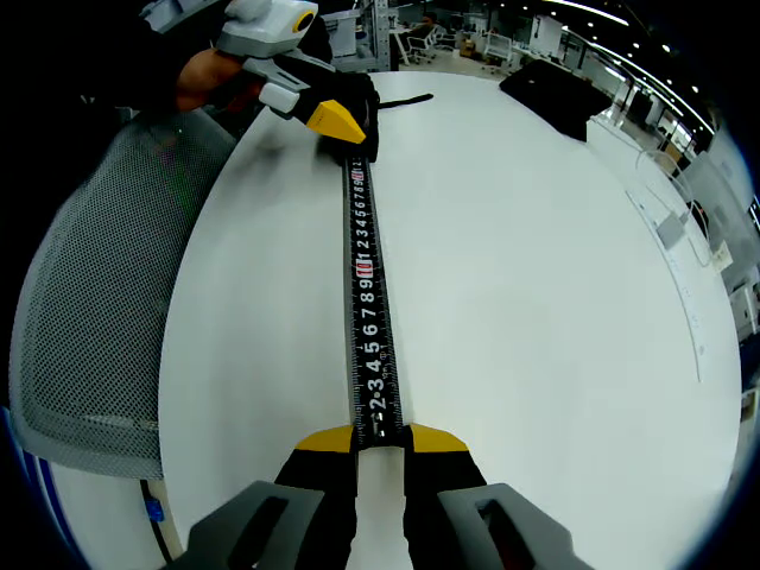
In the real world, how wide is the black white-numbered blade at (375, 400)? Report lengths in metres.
About 0.022 metres.
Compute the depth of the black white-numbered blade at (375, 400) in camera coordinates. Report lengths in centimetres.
About 11.1 centimetres.
